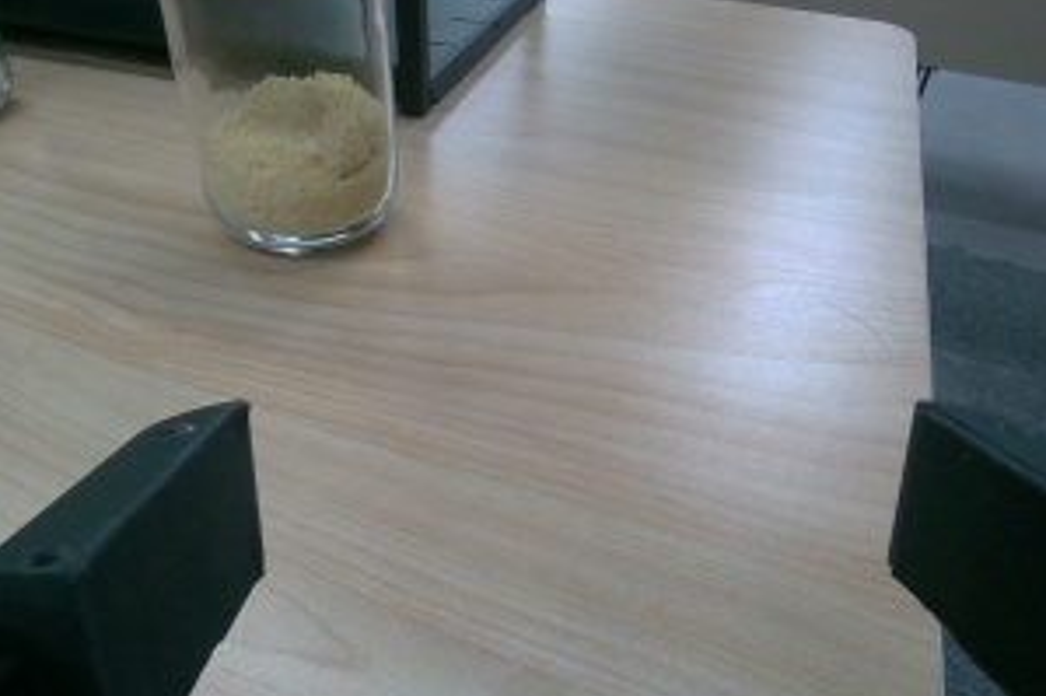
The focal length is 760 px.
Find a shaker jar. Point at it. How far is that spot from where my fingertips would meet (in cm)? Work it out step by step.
Where the fingertips would meet: pixel (572, 431), depth ~ 11.2 cm
Shaker jar: pixel (281, 54), depth ~ 19.4 cm
Forward = object depth - fingertip depth = 19.4 - 11.2 = 8.2 cm
Right of the fingertips ~ -6.8 cm
Down from the fingertips ~ -9.2 cm
Total distance = sqrt(forward**2 + right**2 + down**2) = sqrt(8.2**2 + (-6.8)**2 + (-9.2)**2) = 14.1 cm
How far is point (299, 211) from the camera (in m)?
0.223
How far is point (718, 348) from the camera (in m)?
0.211
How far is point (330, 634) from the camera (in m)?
0.141
